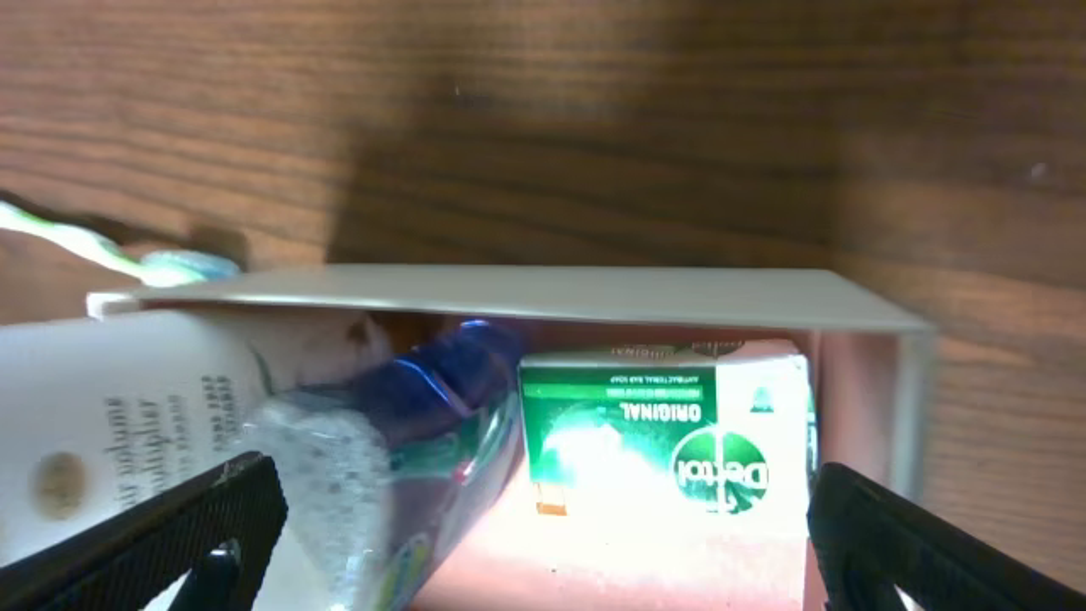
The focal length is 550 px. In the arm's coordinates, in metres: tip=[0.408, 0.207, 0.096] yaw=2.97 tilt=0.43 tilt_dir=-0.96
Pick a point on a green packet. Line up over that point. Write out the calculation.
Green packet: at (669, 426)
Spot straight below the gripper: (613, 391)
Gap right in the picture ≈ 0.017 m
Gap up in the picture ≈ -0.009 m
Picture right, in the arm's axes = (cos(yaw), sin(yaw)) = (cos(2.97), sin(2.97)) = (-0.985, 0.171)
Picture up, in the arm's axes = (-sin(yaw), cos(yaw)) = (-0.171, -0.985)
Move = gap right × picture right + gap up × picture up = 0.017 × (-0.985, 0.171) + (-0.009) × (-0.171, -0.985) = (-0.015, 0.012) m
New position = tip + move = (0.408, 0.207) + (-0.015, 0.012) = (0.393, 0.219) m
Length of the move = √((-0.015)² + 0.012²) = 0.019 m
Already lined up (within 0.02 m)? 0.019 < 0.02, so yes
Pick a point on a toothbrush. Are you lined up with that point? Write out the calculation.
Toothbrush: at (172, 269)
Spot straight below the gripper: (613, 391)
Gap right in the picture ≈ -0.192 m
Gap up in the picture ≈ 0.031 m
Picture right, in the arm's axes = (cos(yaw), sin(yaw)) = (cos(2.97), sin(2.97)) = (-0.985, 0.171)
Picture up, in the arm's axes = (-sin(yaw), cos(yaw)) = (-0.171, -0.985)
Move = gap right × picture right + gap up × picture up = -0.192 × (-0.985, 0.171) + 0.031 × (-0.171, -0.985) = (0.184, -0.063) m
New position = tip + move = (0.408, 0.207) + (0.184, -0.063) = (0.592, 0.144) m
Length of the move = √(0.184² + (-0.063)²) = 0.194 m
Lined up (within 0.02 m)? 0.194 ≥ 0.02, so no
